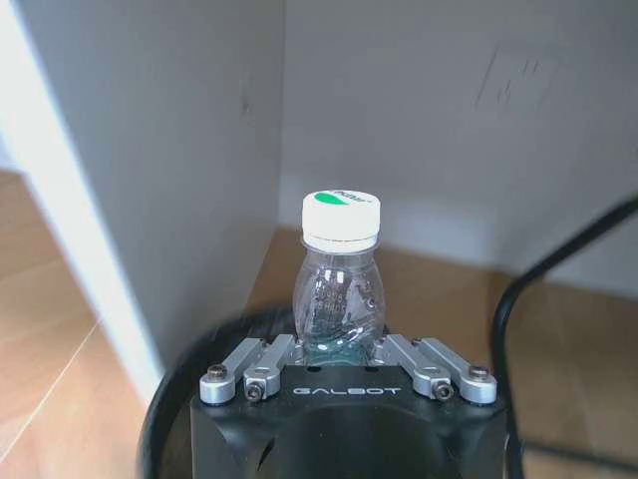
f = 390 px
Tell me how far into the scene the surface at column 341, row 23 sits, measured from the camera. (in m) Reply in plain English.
From where the picture was taken, the surface at column 341, row 23 is about 0.542m away.
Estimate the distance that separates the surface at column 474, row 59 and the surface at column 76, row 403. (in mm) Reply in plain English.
The straight-line distance between the surface at column 474, row 59 and the surface at column 76, row 403 is 726mm.
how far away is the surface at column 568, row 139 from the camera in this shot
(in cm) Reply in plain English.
The distance between the lens and the surface at column 568, row 139 is 58.2cm.
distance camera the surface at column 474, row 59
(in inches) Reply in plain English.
From the viewpoint of this photo, the surface at column 474, row 59 is 21.0in away.
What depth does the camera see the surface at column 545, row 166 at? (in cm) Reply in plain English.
Seen from the camera, the surface at column 545, row 166 lies at a depth of 61.9cm.
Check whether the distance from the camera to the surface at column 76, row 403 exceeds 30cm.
Yes.
